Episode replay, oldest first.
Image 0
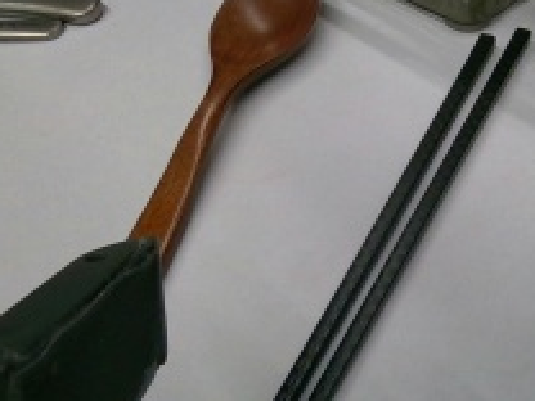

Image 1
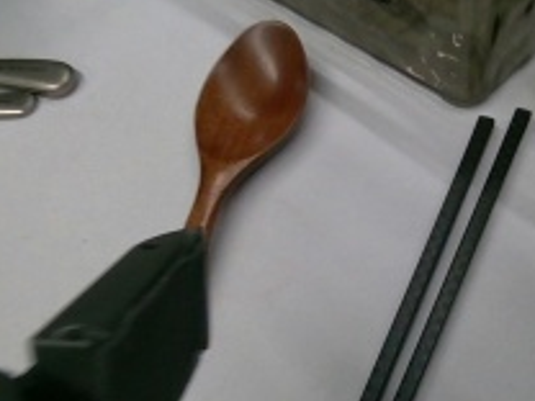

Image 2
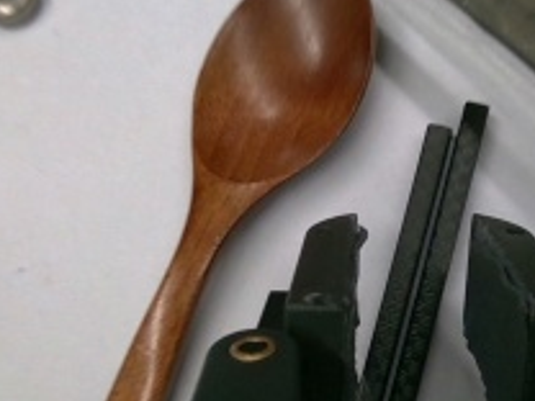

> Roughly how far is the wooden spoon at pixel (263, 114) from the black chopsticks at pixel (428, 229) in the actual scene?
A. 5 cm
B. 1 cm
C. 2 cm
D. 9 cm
A. 5 cm
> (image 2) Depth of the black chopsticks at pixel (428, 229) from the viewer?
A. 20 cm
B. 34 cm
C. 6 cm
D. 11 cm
D. 11 cm
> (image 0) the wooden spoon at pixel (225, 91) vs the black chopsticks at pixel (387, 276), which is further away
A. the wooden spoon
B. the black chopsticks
A. the wooden spoon
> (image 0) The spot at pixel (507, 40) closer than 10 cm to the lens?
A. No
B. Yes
A. No
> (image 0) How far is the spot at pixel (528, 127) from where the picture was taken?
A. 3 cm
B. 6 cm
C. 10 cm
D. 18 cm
D. 18 cm
